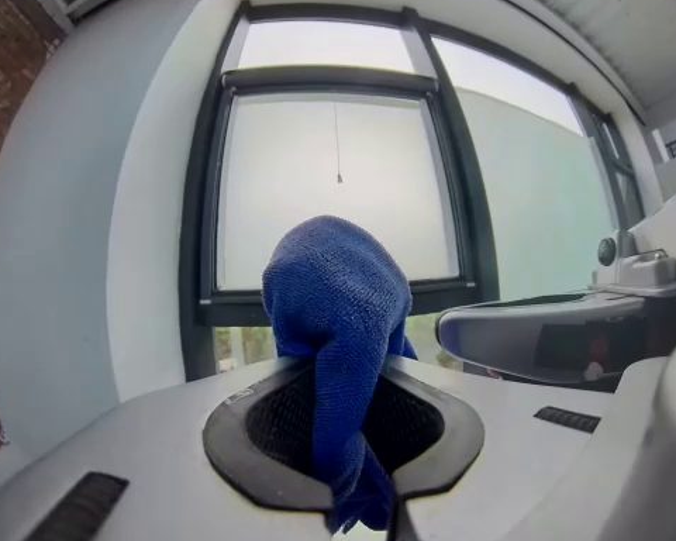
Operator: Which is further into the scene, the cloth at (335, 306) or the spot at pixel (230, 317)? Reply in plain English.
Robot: The spot at pixel (230, 317) is further.
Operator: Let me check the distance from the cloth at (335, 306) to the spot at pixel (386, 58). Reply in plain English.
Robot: It comes to 1178 millimetres.
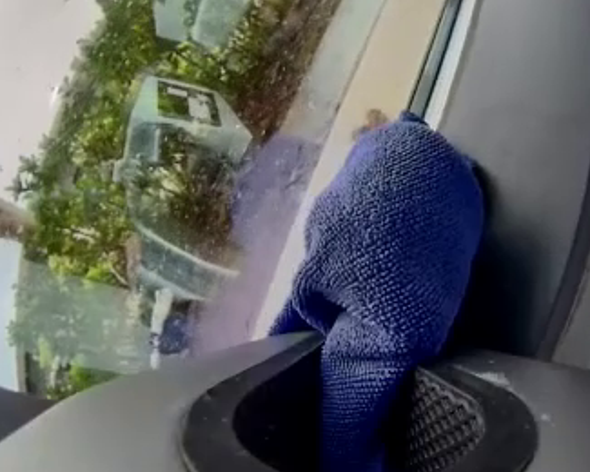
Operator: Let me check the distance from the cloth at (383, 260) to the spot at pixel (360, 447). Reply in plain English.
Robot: It comes to 70 millimetres.
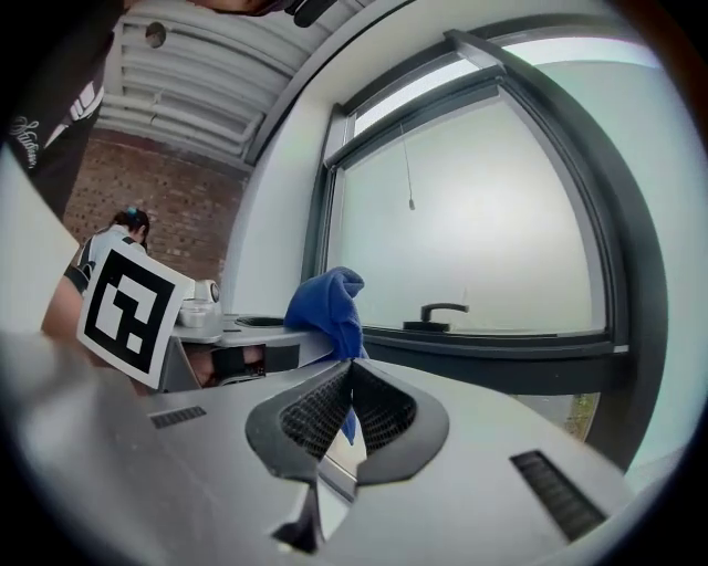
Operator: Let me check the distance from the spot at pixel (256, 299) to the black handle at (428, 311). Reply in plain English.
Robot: It comes to 544 millimetres.
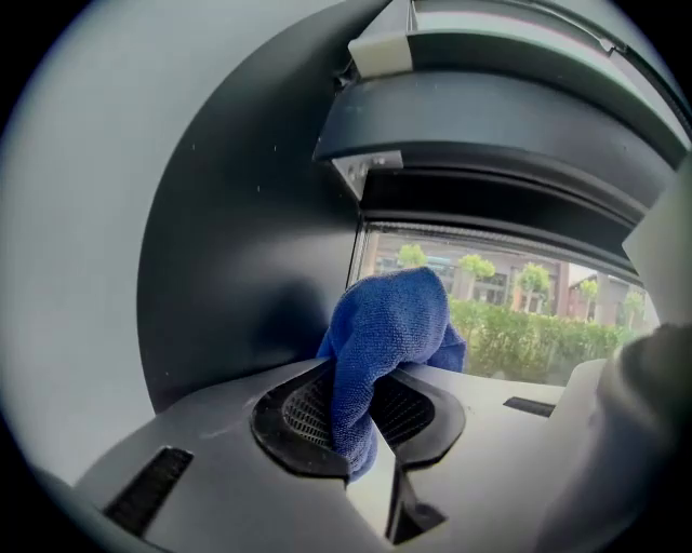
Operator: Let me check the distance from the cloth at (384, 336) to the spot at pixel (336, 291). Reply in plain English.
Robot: It comes to 62 millimetres.
